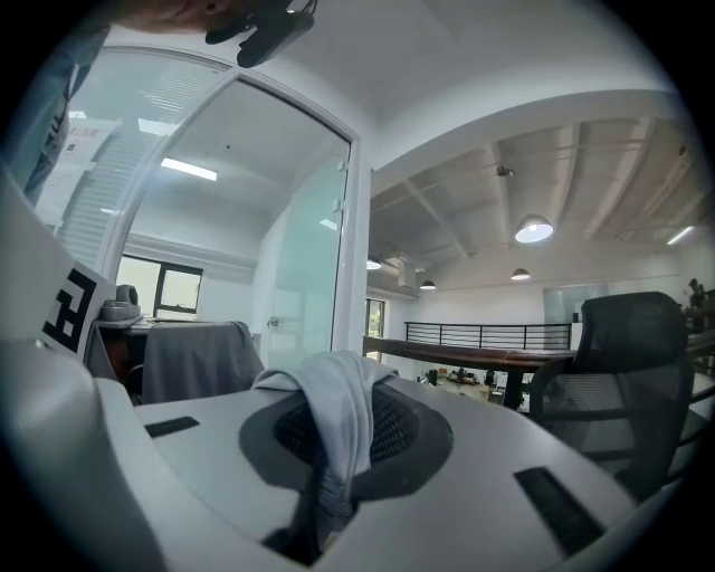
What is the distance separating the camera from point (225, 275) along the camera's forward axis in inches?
114.56

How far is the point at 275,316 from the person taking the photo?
4.449ft

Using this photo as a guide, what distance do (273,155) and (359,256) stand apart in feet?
8.269

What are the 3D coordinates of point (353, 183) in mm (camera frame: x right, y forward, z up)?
(-9, 929, 636)

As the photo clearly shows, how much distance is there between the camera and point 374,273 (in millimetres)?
5553

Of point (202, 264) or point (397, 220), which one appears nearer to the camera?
point (202, 264)

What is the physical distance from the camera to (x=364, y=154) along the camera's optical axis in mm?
1011

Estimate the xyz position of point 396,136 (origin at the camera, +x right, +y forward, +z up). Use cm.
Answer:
(30.3, 98.3, 112.4)

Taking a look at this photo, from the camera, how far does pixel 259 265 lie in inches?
114.24

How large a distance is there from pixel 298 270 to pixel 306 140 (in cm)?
205.8

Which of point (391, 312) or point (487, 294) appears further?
point (391, 312)

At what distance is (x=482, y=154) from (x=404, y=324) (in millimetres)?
6468

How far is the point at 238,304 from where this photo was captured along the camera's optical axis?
3.060 m

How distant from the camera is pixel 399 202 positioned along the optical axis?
10.887 ft

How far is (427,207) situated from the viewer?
3113mm

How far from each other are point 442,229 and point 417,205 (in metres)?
1.294

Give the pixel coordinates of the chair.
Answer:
[626,369]

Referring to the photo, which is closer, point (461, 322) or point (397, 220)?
point (397, 220)
